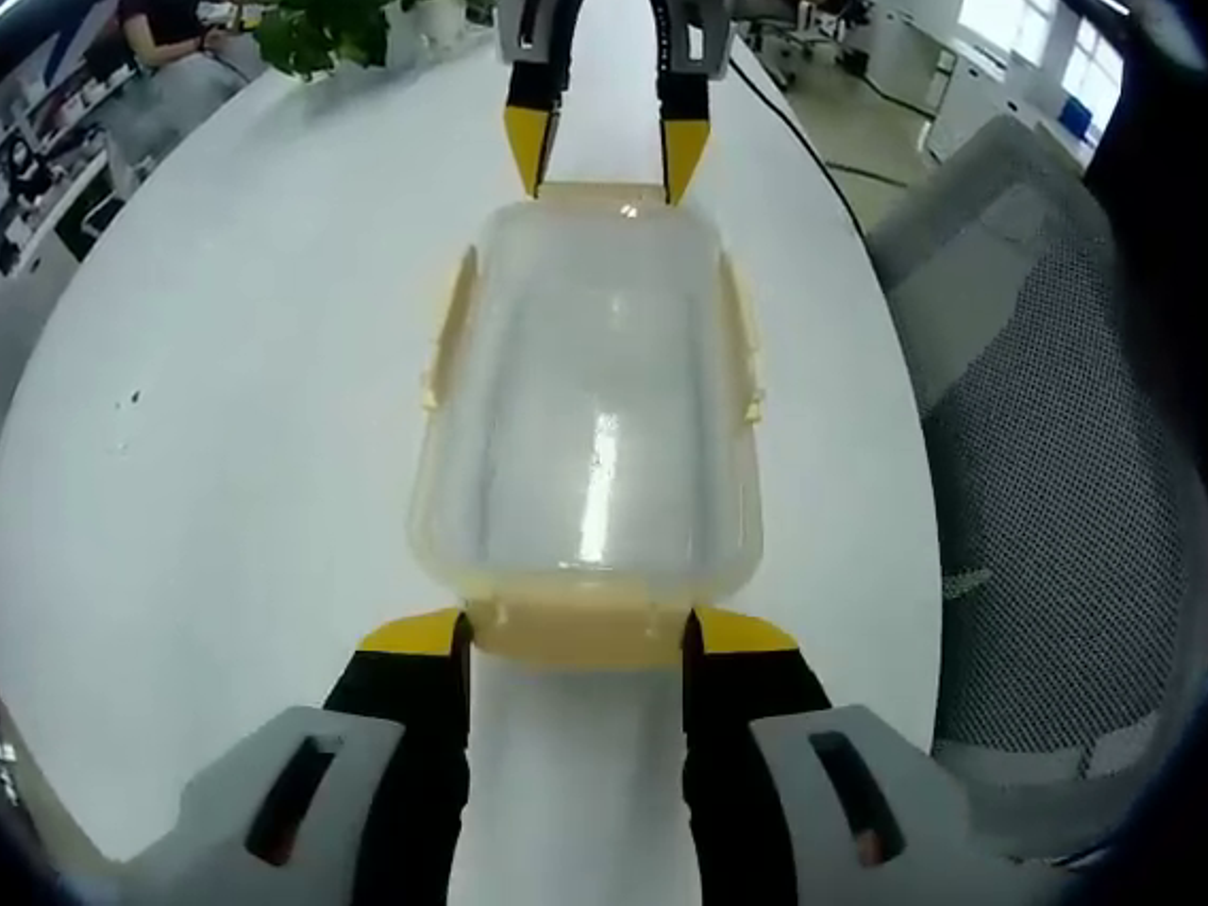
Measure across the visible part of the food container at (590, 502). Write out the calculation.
True size ~ 15.5 cm
Edges: (428, 426), (751, 426)
Apparent size = 751 - 428 = 323 px
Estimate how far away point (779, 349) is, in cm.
24.5
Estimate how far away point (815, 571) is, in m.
0.185
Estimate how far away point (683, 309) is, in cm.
23.4
